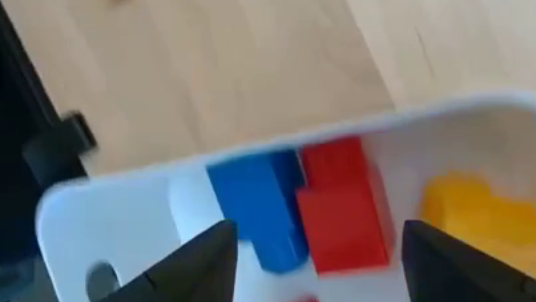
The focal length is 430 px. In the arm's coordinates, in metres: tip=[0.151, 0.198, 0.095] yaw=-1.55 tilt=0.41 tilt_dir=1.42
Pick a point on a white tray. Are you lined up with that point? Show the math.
White tray: pixel (117, 226)
Going straight down, the gripper lands at: (388, 146)
Offset right in the image ≈ -0.120 m
Offset up in the image ≈ -0.041 m
Image right, in the arm's axes = (cos(yaw), sin(yaw)) = (cos(-1.55), sin(-1.55)) = (0.021, -1.000)
Image up, in the arm's axes = (-sin(yaw), cos(yaw)) = (1.000, 0.021)
Move = offset right * image right + offset up * image up = -0.120 * (0.021, -1.000) + (-0.041) * (1.000, 0.021) = (-0.044, 0.119) m
Target = tip + move = (0.151, 0.198) + (-0.044, 0.119) = (0.107, 0.317) m
Distance to move = sqrt((-0.044)^2 + 0.119^2) = 0.127 m
Lined up (within 0.02 m)? 0.127 >= 0.02, so no
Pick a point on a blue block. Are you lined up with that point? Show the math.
Blue block: pixel (265, 208)
Going straight down, the gripper lands at: (388, 146)
Offset right in the image ≈ -0.045 m
Offset up in the image ≈ -0.023 m
Image right, in the arm's axes = (cos(yaw), sin(yaw)) = (cos(-1.55), sin(-1.55)) = (0.021, -1.000)
Image up, in the arm's axes = (-sin(yaw), cos(yaw)) = (1.000, 0.021)
Move = offset right * image right + offset up * image up = -0.045 * (0.021, -1.000) + (-0.023) * (1.000, 0.021) = (-0.024, 0.045) m
Target = tip + move = (0.151, 0.198) + (-0.024, 0.045) = (0.127, 0.243) m
Distance to move = sqrt((-0.024)^2 + 0.045^2) = 0.051 m
Lined up (within 0.02 m)? 0.051 >= 0.02, so no
